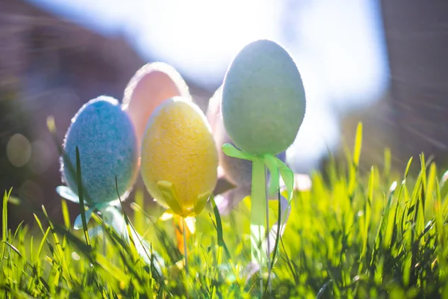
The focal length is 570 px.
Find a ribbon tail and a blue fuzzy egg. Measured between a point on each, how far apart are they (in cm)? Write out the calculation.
Ribbon tail: pixel (257, 212), depth ≈ 31.1 cm
Blue fuzzy egg: pixel (101, 151), depth ≈ 31.6 cm
Offset in the image plane ≈ 9.2 cm
Depth offset = 31.6 - 31.1 = 0.5 cm
Straight-line distance = sqrt(offset in the image plane^2 + depth offset^2) = sqrt(9.2^2 + 0.5^2) = 9.2 cm
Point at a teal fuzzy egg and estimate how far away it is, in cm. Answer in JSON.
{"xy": [263, 99], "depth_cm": 28.5}
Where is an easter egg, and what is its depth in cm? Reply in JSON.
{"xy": [179, 153], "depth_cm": 30.1}
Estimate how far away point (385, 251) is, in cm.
28.6
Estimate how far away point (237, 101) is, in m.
0.29
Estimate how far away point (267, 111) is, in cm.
28.5
